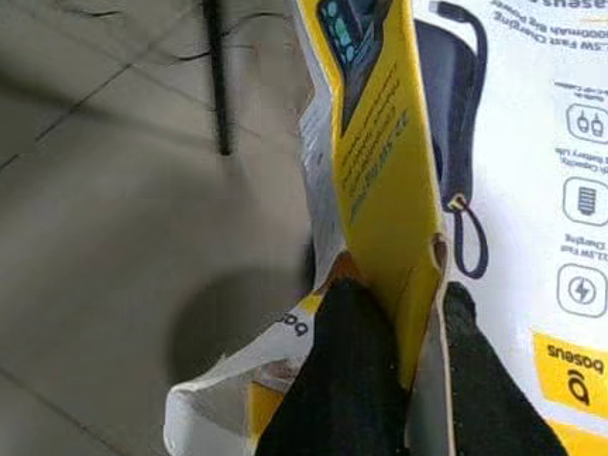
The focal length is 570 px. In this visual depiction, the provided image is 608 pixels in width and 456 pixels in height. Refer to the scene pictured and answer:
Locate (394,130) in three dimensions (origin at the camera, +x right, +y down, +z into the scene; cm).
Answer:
(1.5, -1.6, 9.3)

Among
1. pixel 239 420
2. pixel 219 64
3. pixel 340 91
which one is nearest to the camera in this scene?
pixel 239 420

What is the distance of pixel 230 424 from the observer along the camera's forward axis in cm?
9.5

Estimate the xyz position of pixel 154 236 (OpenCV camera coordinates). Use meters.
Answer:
(-0.230, 0.015, 0.903)

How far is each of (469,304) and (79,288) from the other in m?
0.871

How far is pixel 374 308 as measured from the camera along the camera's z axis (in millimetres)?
80

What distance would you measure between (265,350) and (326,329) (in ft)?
0.097

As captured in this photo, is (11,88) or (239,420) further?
(11,88)

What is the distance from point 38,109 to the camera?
102.4 cm

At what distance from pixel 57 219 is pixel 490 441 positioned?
94.7 cm

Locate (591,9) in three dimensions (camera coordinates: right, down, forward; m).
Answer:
(0.076, -0.058, 0.147)

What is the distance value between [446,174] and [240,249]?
0.789 meters

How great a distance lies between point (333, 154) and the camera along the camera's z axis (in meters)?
0.117

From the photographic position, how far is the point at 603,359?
111mm

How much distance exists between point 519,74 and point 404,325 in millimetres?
91

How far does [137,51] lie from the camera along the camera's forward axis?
1111mm

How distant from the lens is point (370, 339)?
7.2cm

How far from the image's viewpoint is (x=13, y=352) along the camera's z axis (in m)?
0.827

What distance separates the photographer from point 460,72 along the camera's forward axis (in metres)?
0.128

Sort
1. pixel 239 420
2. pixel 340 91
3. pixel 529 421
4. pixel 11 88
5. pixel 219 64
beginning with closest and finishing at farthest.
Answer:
pixel 529 421 → pixel 239 420 → pixel 340 91 → pixel 219 64 → pixel 11 88

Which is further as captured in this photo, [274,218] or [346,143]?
[274,218]

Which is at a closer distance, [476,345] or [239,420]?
[476,345]

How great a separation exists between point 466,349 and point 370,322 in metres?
0.014
